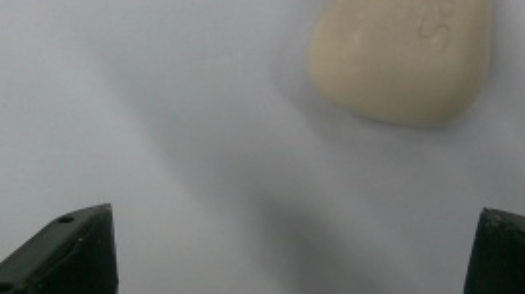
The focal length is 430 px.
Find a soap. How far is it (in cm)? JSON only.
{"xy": [407, 46], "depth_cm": 11.3}
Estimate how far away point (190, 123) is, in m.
0.151
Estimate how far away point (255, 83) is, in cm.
14.7
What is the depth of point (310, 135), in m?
0.149
